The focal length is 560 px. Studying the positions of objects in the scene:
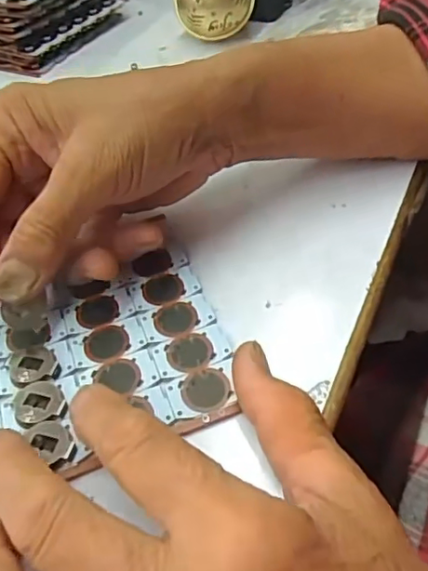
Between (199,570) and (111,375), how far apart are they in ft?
0.318

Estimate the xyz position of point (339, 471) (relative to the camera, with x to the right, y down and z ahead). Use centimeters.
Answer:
(3.8, 5.6, 17.7)

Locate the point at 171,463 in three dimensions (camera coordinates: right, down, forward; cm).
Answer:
(-1.2, 4.8, 15.7)

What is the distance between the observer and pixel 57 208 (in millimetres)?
208

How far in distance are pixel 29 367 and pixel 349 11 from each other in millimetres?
377

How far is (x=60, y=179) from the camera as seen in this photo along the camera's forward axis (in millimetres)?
206

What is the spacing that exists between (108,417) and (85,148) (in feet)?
0.320

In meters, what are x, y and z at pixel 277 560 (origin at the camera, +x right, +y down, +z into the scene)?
(0.014, 0.063, 0.135)

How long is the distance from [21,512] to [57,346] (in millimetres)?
87

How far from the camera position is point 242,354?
0.678ft

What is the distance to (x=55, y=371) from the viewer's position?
8.72 inches

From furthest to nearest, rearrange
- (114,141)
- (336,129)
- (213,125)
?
(336,129) → (213,125) → (114,141)

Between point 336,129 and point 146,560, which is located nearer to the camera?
point 146,560

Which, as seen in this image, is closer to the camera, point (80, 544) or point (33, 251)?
point (80, 544)

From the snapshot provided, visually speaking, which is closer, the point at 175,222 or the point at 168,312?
the point at 168,312

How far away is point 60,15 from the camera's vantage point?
1.356 feet

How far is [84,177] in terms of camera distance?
205mm

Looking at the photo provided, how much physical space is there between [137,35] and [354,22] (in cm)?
17.7

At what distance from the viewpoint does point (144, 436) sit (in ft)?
0.540

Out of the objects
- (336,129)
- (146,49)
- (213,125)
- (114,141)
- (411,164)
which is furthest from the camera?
(146,49)

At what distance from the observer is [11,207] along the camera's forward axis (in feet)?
0.799

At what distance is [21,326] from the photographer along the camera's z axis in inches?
8.82

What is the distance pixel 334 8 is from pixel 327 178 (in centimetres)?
22.1
